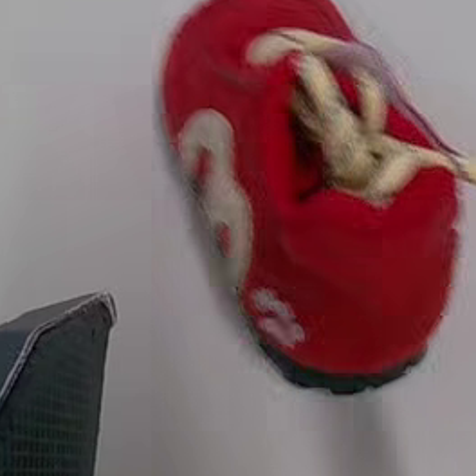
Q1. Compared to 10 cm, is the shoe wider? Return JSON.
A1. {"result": false}

